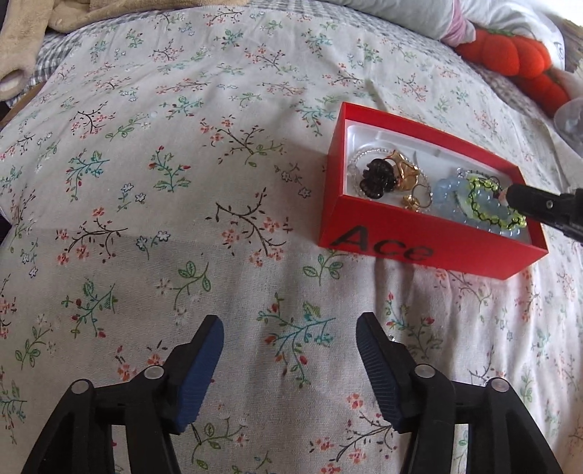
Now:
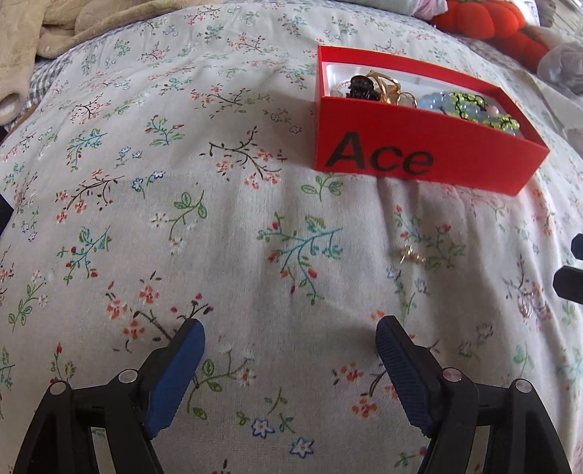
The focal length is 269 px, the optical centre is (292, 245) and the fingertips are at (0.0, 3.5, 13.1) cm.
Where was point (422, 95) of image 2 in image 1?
[438, 178]
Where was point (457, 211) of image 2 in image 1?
[444, 304]
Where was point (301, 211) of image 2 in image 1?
[300, 296]
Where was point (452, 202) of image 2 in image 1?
[441, 292]
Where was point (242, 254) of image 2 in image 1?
[242, 333]
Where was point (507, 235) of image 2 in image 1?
[485, 325]
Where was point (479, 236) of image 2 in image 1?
[458, 330]
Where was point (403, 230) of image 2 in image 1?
[390, 318]
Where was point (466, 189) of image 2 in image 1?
[459, 275]
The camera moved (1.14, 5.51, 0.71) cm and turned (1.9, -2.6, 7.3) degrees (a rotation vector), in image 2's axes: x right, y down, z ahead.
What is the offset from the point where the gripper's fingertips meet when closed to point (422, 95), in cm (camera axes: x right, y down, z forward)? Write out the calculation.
Match in image 1: (438, 178)
Lens distortion: too large to triangulate
Depth ≈ 17.6 cm
Right of the camera ≈ 10.6 cm
Down from the camera ≈ -12.3 cm
From the fingertips = (right, down, depth) - fingertips = (10.6, -12.3, 17.6) - (0.0, 3.5, 13.1) = (10.6, -15.8, 4.5) cm
If I closed now, would that point be between the fingertips? no
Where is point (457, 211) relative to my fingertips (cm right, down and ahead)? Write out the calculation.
Match in image 1: (444, 304)
Lens distortion: too large to triangulate
Depth ≈ 15.5 cm
Right of the camera ≈ 11.1 cm
Down from the camera ≈ -2.3 cm
From the fingertips = (right, down, depth) - fingertips = (11.1, -2.3, 15.5) - (0.0, 3.5, 13.1) = (11.1, -5.8, 2.4) cm
If I closed now, would that point be between the fingertips? no
